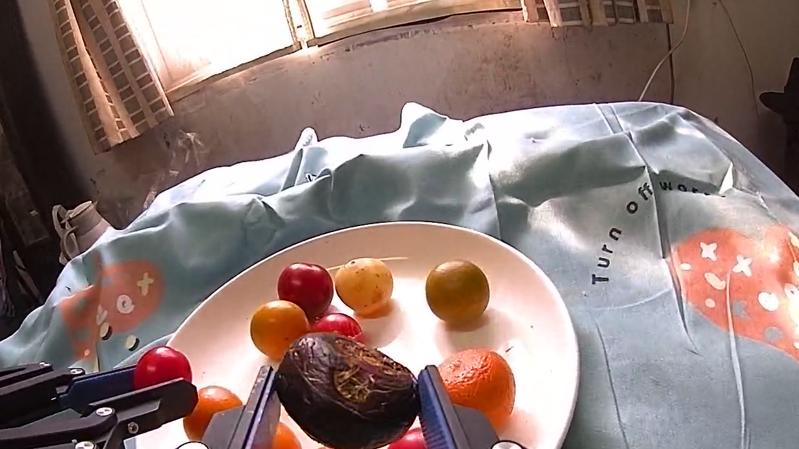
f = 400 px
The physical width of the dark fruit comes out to 4.2 cm.
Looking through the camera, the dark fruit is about 10.7 cm away.
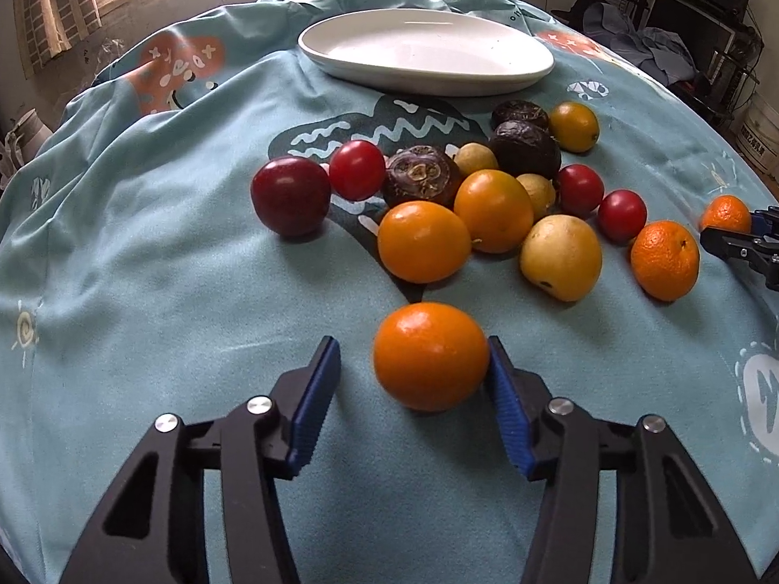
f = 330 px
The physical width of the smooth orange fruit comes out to 3.6 cm.
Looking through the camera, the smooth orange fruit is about 9.1 cm away.
